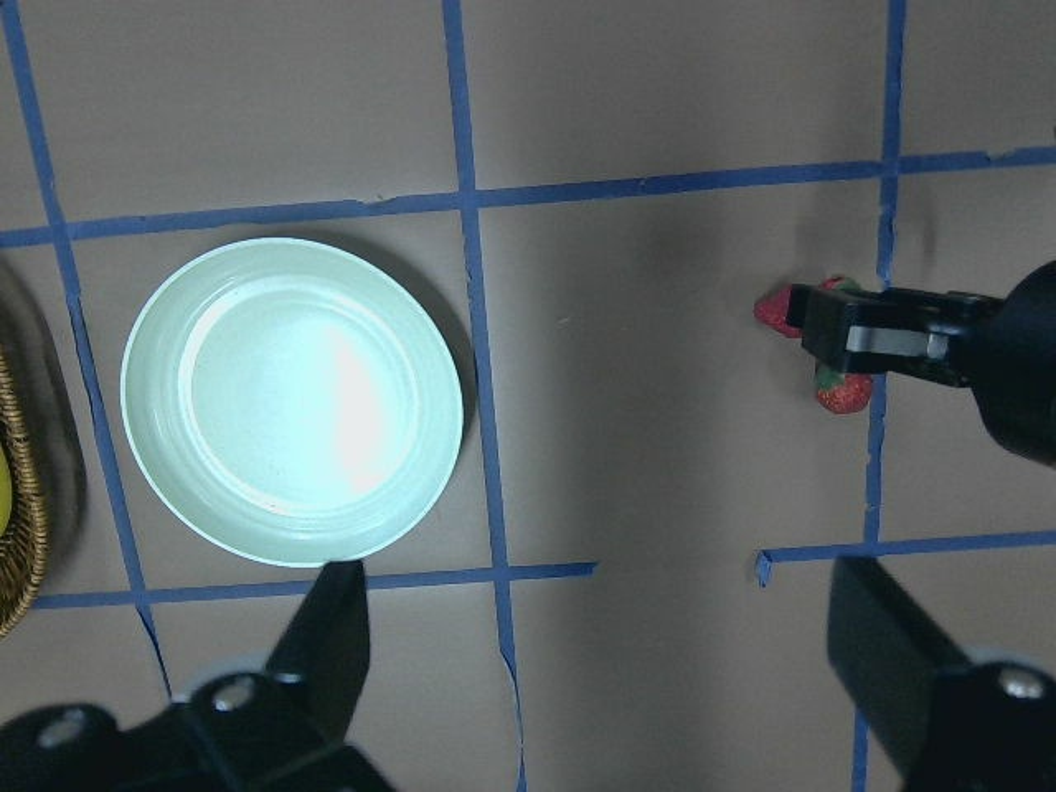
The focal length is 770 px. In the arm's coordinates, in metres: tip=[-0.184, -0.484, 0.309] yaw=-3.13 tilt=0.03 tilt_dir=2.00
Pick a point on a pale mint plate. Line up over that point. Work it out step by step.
Pale mint plate: at (291, 395)
Spot straight below the gripper: (565, 336)
Gap right in the image ≈ -0.164 m
Gap up in the image ≈ -0.031 m
Image right, in the arm's axes = (cos(yaw), sin(yaw)) = (cos(-3.13), sin(-3.13)) = (-1.000, -0.012)
Image up, in the arm's axes = (-sin(yaw), cos(yaw)) = (0.012, -1.000)
Move = gap right * image right + gap up * image up = -0.164 * (-1.000, -0.012) + (-0.031) * (0.012, -1.000) = (0.164, 0.033) m
Target = tip + move = (-0.184, -0.484) + (0.164, 0.033) = (-0.020, -0.451) m
Length of the move = sqrt(0.164^2 + 0.033^2) = 0.167 m
Lined up before the move (within 0.02 m)? 0.167 >= 0.02, so no
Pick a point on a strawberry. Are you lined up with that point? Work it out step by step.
Strawberry: at (845, 395)
Spot straight below the gripper: (565, 336)
Gap right in the image ≈ 0.159 m
Gap up in the image ≈ -0.032 m
Image right, in the arm's axes = (cos(yaw), sin(yaw)) = (cos(-3.13), sin(-3.13)) = (-1.000, -0.012)
Image up, in the arm's axes = (-sin(yaw), cos(yaw)) = (0.012, -1.000)
Move = gap right * image right + gap up * image up = 0.159 * (-1.000, -0.012) + (-0.032) * (0.012, -1.000) = (-0.159, 0.030) m
Target = tip + move = (-0.184, -0.484) + (-0.159, 0.030) = (-0.343, -0.454) m
Length of the move = sqrt((-0.159)^2 + 0.030^2) = 0.162 m
Lined up (within 0.02 m)? 0.162 >= 0.02, so no
